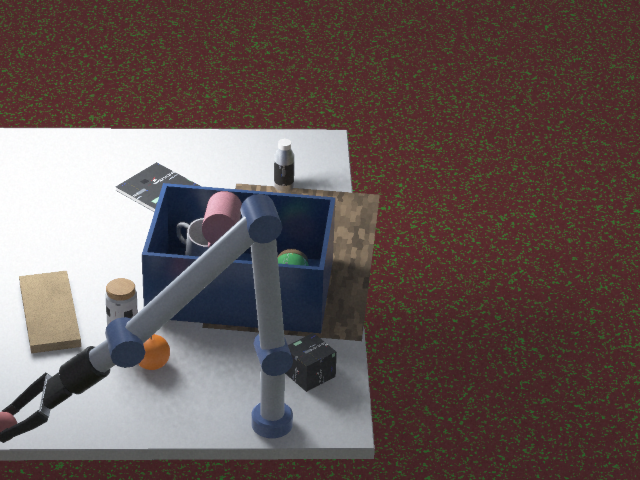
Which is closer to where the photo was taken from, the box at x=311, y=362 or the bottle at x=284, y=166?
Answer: the box
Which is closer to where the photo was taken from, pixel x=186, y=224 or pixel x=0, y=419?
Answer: pixel x=0, y=419
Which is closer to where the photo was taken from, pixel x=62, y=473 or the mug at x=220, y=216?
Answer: the mug at x=220, y=216
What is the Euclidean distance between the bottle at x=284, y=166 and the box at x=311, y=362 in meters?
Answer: about 0.69 m
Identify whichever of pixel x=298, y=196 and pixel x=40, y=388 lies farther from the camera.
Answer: pixel x=298, y=196
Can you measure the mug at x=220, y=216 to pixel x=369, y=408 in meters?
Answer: about 0.51 m
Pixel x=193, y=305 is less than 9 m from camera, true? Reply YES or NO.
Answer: YES
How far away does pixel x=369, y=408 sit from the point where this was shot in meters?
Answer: about 3.53 m
